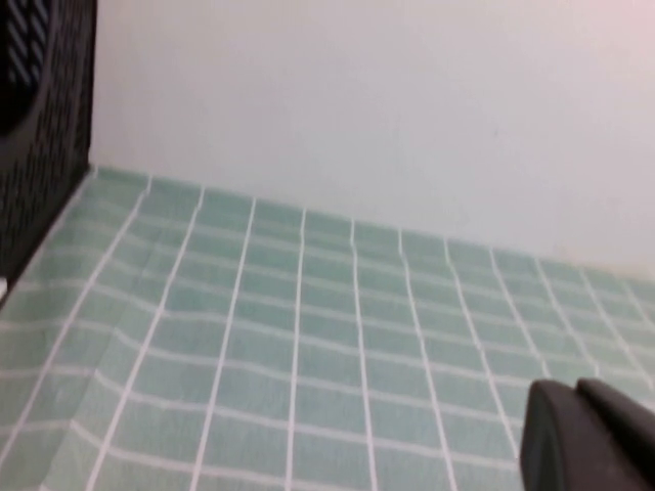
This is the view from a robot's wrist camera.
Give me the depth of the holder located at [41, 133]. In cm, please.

39.2 centimeters

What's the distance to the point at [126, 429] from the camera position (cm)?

31.7 centimeters

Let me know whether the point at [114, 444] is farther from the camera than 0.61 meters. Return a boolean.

false

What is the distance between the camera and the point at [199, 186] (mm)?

547 millimeters

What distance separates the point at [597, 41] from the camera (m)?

0.497 meters

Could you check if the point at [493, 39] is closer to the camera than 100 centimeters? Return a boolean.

true

